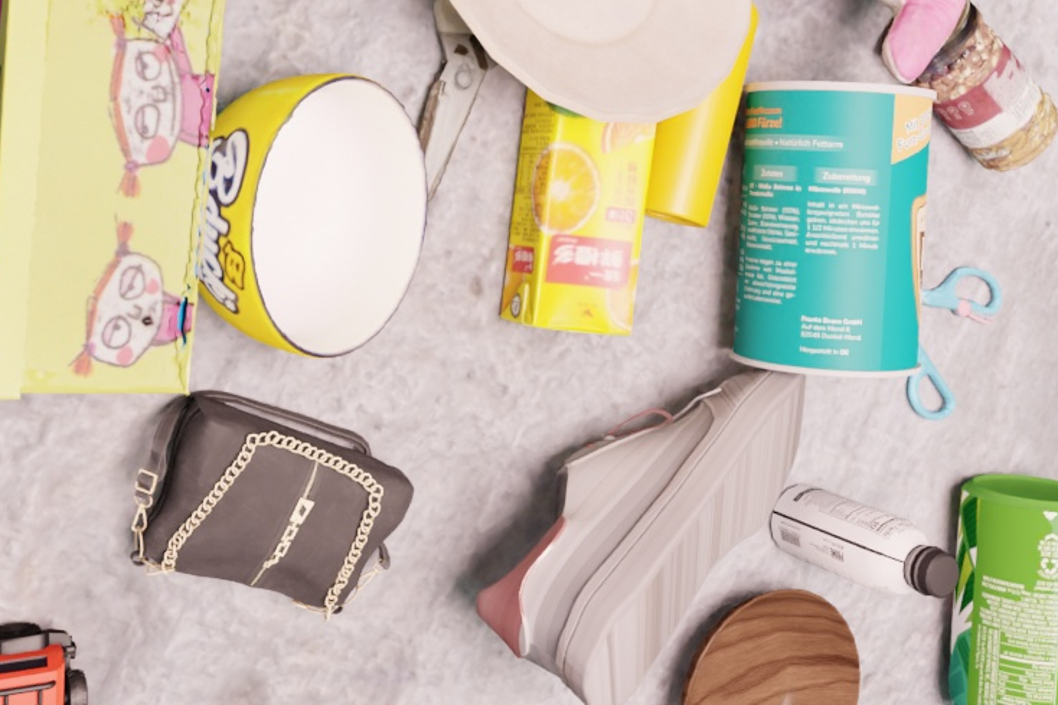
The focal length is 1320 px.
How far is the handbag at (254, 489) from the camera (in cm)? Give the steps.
Opposite edges: (136, 480), (388, 555)
Real span ≈ 11.6 cm
Span in the image = sqrt((388 - 136)^2 + (555 - 480)^2) = 263 px
Depth = focal length * real span / span in the image = 1320 * 11.6 / 263 = 58.2 cm
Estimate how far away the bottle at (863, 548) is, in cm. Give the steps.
Opposite edges: (771, 510), (957, 580)
Real span ≈ 10.5 cm
Span in the image = sqrt((957 - 771)^2 + (580 - 510)^2) = 199 px
Depth = focal length * real span / span in the image = 1320 * 10.5 / 199 = 69.6 cm
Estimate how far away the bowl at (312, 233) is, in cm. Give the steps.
Opposite edges: (316, 73), (316, 357)
Real span ≈ 11.9 cm
Span in the image = 357 - 73 = 284 px
Depth = focal length * real span / span in the image = 1320 * 11.9 / 284 = 55.3 cm
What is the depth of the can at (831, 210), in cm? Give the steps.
Opposite edges: (838, 82), (824, 374)
Real span ≈ 15.4 cm
Span in the image = sqrt((838 - 824)^2 + (374 - 82)^2) = 292 px
Depth = focal length * real span / span in the image = 1320 * 15.4 / 292 = 69.6 cm
